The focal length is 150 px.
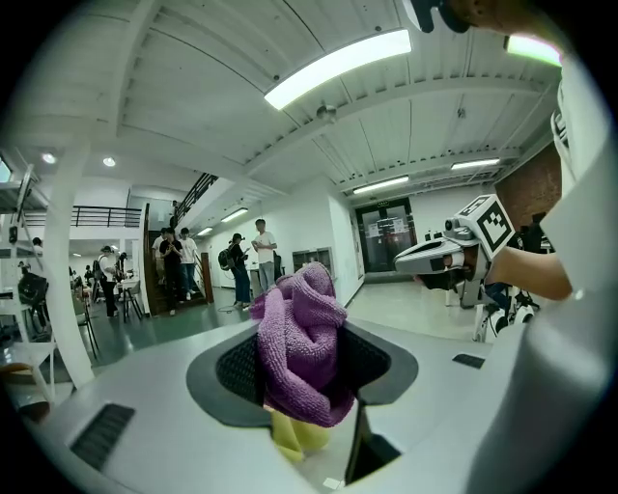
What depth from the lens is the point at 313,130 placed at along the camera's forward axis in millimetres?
1493

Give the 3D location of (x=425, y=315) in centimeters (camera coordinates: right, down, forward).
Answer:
(187.4, 108.9, 177.1)

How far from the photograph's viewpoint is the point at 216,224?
5.02m

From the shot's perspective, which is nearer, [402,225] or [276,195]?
[276,195]

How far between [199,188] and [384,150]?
4.94m

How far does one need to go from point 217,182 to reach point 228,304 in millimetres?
2703

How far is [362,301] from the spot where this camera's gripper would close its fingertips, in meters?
3.38

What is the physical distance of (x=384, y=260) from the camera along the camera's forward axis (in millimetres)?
4550

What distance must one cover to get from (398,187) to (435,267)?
15.517 feet

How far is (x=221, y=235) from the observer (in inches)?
192.45

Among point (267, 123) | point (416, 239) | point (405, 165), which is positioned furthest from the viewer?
point (416, 239)

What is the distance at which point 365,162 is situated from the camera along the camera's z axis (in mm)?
2551

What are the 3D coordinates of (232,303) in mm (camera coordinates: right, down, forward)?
(-1690, 1305, 3004)

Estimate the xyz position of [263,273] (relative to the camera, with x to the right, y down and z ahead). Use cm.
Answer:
(-81.5, 51.1, 268.0)

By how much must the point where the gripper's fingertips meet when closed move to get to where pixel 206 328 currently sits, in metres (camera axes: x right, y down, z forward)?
(-1.482, 1.160, 1.622)

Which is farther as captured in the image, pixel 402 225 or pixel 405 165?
pixel 402 225

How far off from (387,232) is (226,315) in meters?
5.03

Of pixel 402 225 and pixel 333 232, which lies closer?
pixel 333 232

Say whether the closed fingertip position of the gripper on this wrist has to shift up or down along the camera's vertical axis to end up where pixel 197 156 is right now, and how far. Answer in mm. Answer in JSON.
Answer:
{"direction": "up", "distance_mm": 1326}

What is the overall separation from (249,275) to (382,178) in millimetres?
3956

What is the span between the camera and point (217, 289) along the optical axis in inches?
185.61

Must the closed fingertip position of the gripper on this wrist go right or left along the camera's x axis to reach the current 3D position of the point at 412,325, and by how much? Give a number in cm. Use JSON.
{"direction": "right", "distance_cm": 151.7}

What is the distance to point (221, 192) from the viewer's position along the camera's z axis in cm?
257.2

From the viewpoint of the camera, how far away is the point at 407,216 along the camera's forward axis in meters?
4.12

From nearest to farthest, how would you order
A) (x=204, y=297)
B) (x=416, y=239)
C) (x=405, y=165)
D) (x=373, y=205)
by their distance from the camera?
(x=405, y=165) → (x=204, y=297) → (x=416, y=239) → (x=373, y=205)

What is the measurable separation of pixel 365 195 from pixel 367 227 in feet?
4.04

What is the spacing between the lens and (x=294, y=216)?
320.8cm
